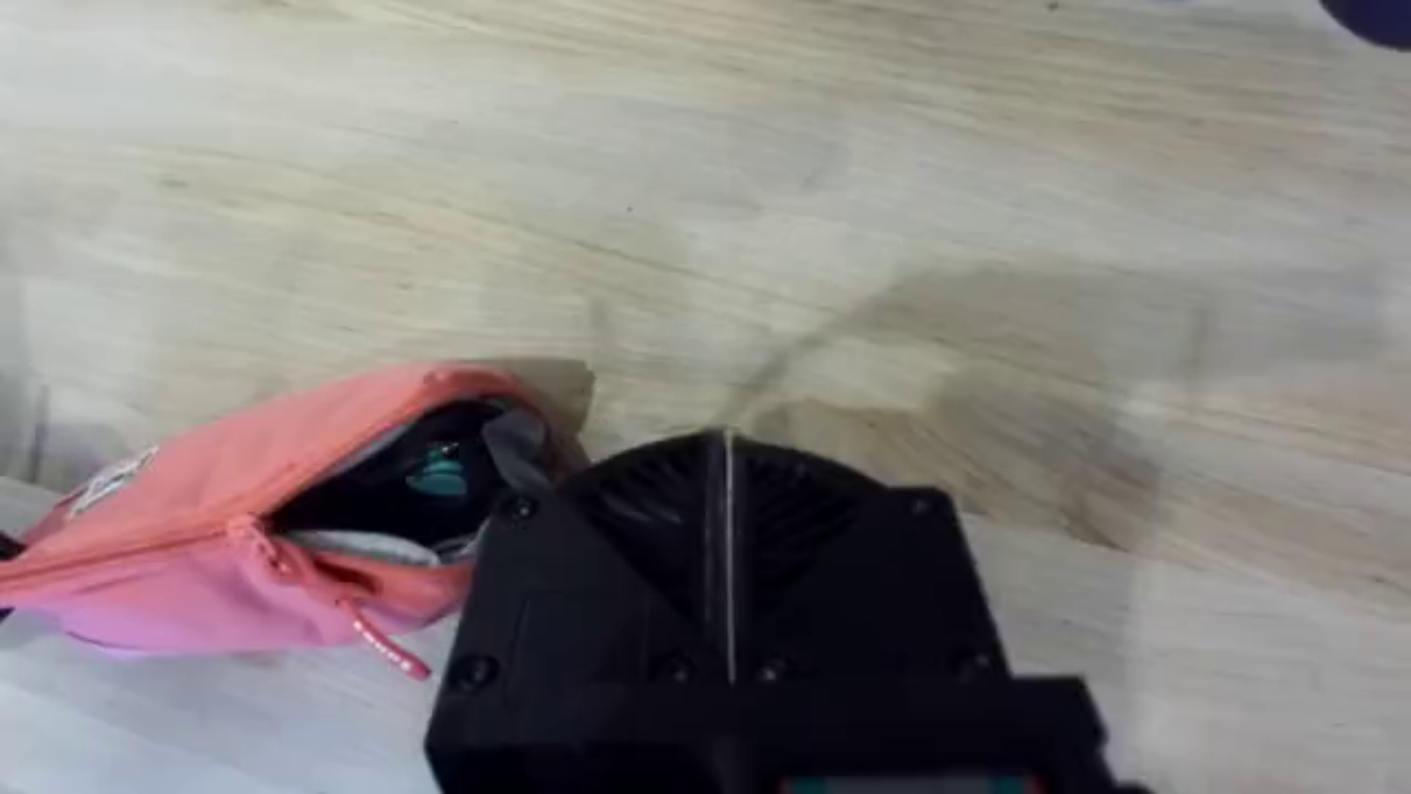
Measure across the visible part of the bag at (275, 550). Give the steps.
Physical span ≈ 8.4 cm
Edge pixels: (267, 649), (288, 396)
Span in the image = sqrt((288 - 267)^2 + (649 - 396)^2) = 254 px
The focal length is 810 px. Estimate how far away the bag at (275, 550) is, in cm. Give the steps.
Distance = focal length * physical span / span in the image = 810 * 8.4 / 254 = 26.8 cm
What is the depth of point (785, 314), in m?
0.296
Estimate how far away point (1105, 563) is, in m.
0.274
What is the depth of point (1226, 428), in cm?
26.7
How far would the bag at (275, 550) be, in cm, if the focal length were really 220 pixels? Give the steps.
Distance = focal length * physical span / span in the image = 220 * 8.4 / 254 = 7.3 cm
